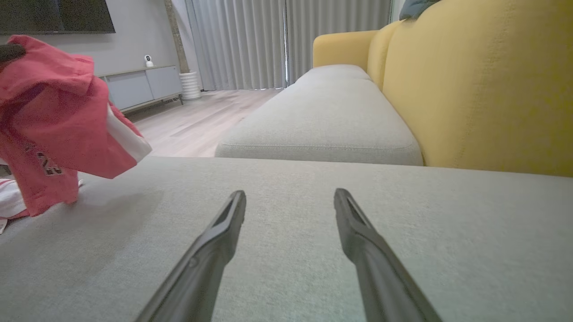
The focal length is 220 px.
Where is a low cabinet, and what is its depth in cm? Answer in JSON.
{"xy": [143, 85], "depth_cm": 232.6}
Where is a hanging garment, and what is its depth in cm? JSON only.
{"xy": [62, 116], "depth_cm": 22.3}
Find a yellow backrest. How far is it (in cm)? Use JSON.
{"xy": [474, 85], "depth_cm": 38.4}
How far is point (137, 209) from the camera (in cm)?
28.2
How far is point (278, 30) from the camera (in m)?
3.203
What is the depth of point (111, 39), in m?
2.281
